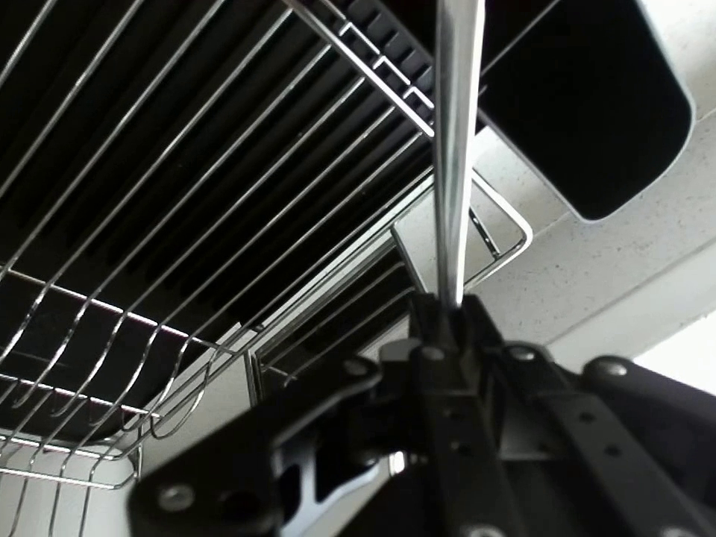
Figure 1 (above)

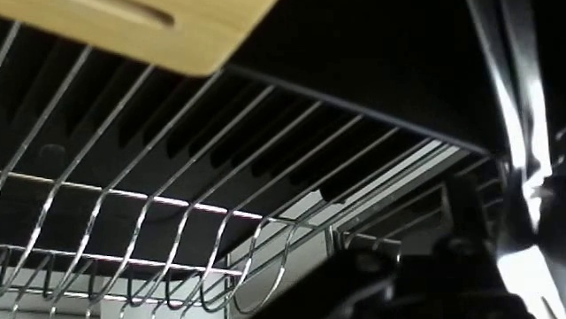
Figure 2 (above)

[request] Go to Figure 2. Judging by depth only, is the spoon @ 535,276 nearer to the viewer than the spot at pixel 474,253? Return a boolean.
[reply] False
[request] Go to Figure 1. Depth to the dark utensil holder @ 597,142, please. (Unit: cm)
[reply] Roughly 21.8 cm.
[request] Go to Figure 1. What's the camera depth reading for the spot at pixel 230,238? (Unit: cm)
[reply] Roughly 33.8 cm.
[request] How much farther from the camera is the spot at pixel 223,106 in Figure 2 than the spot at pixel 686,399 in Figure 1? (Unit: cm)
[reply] 20.8 cm.
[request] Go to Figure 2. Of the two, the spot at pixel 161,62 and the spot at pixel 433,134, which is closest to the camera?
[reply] The spot at pixel 161,62.
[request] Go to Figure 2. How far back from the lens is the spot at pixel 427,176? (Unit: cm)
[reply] Roughly 37.4 cm.
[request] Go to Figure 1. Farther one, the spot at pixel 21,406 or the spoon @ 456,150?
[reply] The spot at pixel 21,406.
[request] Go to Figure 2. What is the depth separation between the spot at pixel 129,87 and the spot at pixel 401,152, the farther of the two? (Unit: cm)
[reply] Roughly 4.8 cm.
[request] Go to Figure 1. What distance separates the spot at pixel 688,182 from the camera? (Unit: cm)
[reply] Roughly 47.0 cm.
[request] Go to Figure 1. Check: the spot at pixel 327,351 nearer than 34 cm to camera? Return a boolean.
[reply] False
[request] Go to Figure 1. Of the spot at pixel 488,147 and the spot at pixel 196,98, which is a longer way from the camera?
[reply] The spot at pixel 488,147.
